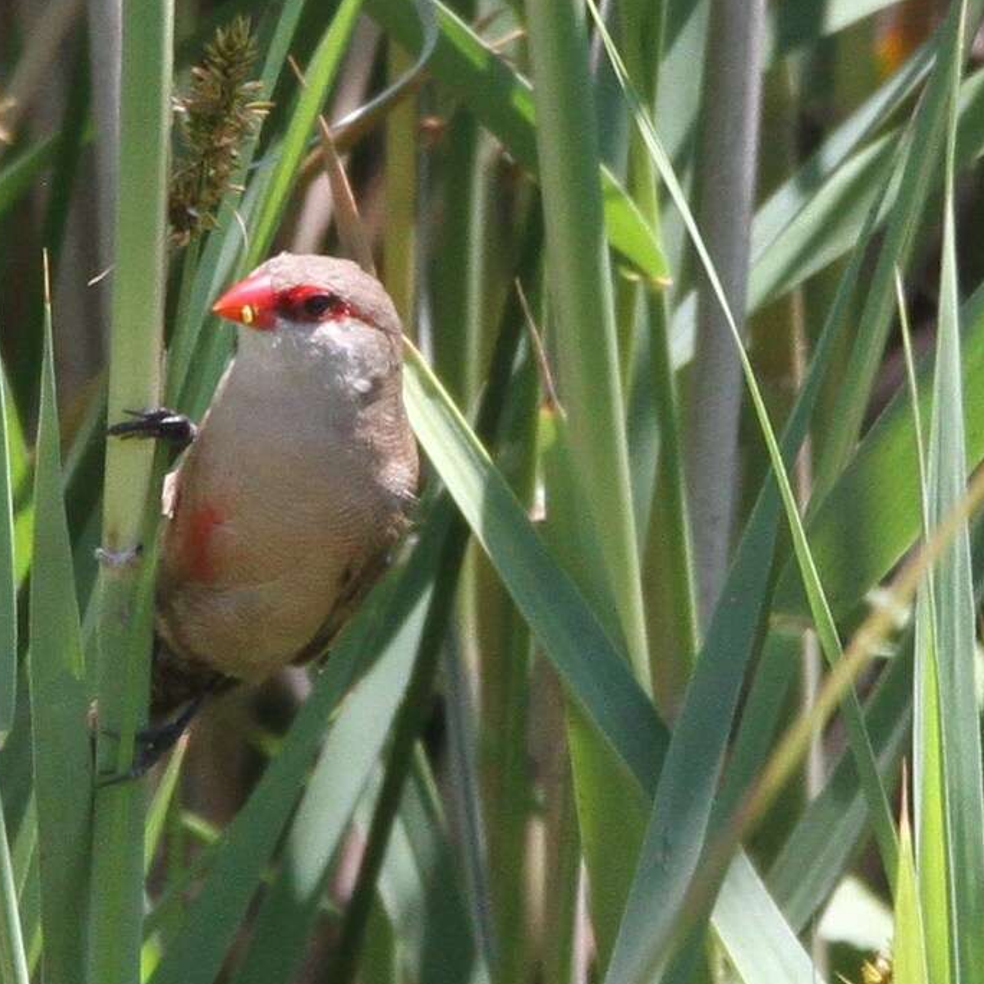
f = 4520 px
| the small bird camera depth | 611 mm |
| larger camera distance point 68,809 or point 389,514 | point 389,514 |
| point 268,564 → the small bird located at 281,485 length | 12 mm |
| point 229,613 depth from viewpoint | 623 mm |
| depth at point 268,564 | 617 mm |
